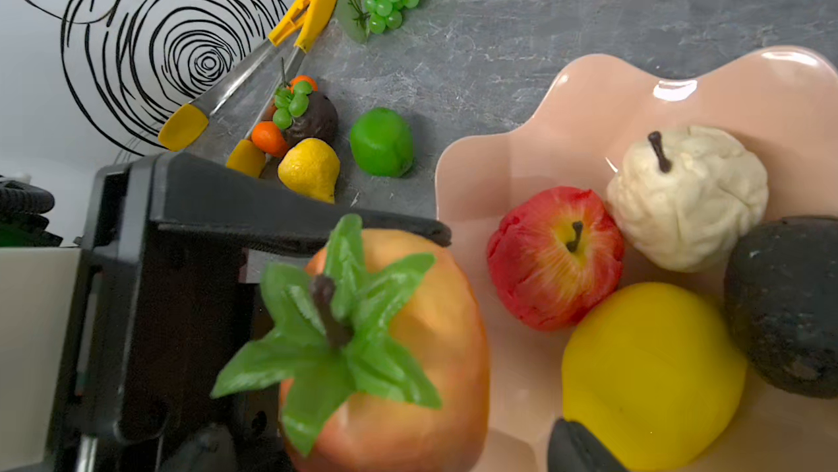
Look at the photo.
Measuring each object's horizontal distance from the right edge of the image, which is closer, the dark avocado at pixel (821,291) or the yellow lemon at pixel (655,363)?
The dark avocado

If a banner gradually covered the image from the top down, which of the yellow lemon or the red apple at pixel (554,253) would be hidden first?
The red apple

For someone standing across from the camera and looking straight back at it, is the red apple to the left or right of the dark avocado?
Right

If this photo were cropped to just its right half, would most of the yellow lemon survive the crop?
Yes

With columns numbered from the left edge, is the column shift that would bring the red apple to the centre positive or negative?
Negative

